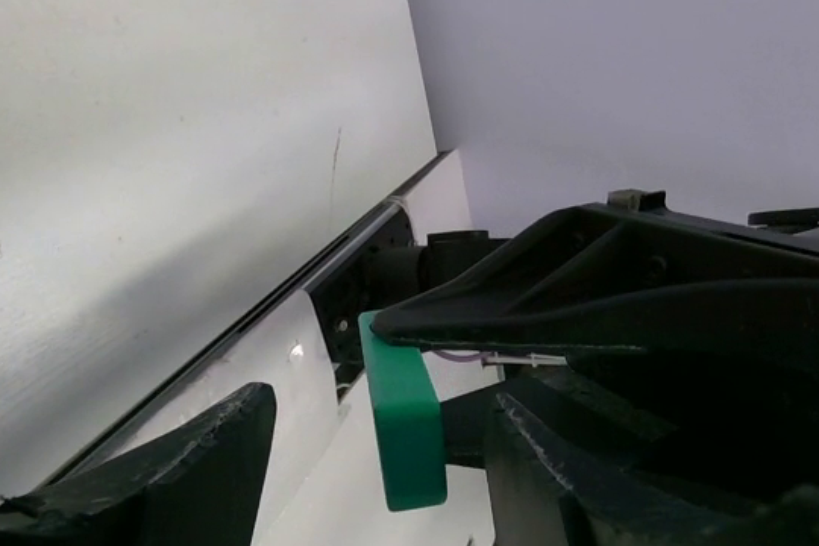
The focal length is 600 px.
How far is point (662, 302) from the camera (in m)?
0.139
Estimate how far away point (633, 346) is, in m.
0.143
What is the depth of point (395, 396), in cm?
13.4
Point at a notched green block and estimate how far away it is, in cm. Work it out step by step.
Pixel: (407, 414)
Edge pixels: (396, 348), (421, 507)
Size in pixels = √((421 − 396)² + (507 − 348)²) = 161 px
Physical size ≈ 3.9 cm
Distance from the camera = focal length × physical size / size in pixels = 600 × 3.9 / 161 = 14.5 cm
